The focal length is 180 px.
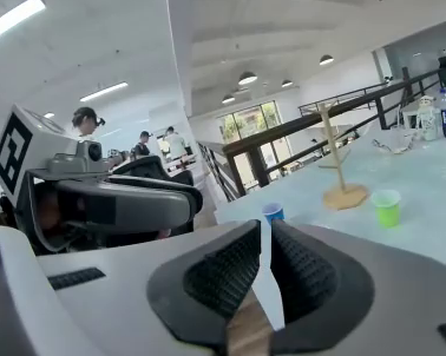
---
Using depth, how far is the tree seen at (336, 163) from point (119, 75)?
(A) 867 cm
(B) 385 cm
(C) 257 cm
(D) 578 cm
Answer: D
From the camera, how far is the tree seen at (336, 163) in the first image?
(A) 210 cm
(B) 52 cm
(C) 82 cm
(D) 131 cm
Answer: B
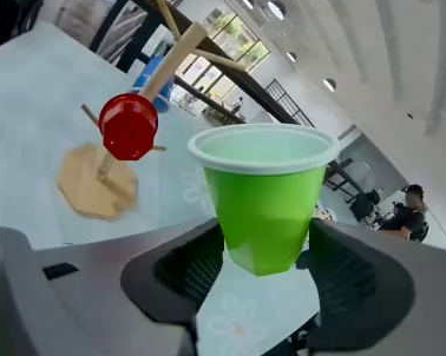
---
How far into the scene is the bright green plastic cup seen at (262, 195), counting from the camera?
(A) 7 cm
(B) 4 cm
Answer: A
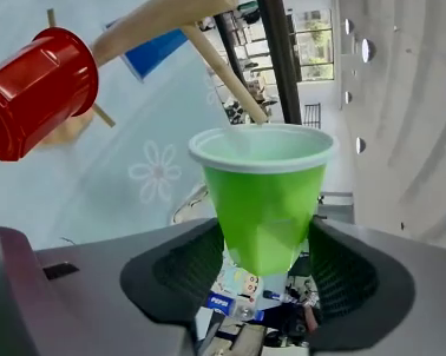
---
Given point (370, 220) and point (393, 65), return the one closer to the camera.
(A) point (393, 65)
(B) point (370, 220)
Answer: A
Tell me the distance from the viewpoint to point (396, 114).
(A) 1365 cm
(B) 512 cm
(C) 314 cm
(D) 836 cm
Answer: C
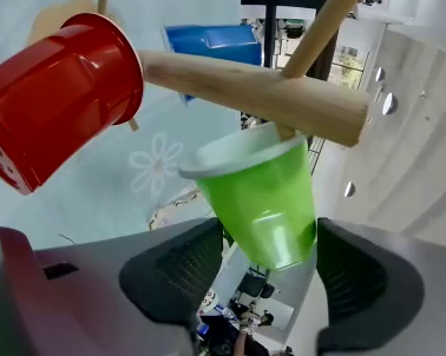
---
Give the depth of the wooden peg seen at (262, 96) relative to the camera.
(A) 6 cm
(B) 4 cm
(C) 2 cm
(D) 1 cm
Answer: A
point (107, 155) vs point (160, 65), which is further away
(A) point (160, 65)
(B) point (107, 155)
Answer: B
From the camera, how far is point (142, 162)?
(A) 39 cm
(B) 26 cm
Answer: A
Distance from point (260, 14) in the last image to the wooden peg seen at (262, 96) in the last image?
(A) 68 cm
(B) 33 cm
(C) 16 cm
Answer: A
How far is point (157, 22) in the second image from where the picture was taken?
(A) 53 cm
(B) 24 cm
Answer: A
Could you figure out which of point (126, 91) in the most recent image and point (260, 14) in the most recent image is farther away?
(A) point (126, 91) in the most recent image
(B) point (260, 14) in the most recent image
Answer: B
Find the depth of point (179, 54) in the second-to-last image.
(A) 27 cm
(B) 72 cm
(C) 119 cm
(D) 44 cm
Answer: D
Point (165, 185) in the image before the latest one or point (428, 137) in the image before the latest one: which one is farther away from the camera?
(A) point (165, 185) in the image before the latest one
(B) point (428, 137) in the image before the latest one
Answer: B
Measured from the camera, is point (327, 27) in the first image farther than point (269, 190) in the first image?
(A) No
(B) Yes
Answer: B
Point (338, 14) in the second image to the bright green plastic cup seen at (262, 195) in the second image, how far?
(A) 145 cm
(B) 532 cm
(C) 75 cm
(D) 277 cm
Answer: B
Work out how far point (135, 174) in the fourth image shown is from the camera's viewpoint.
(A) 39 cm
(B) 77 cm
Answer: A
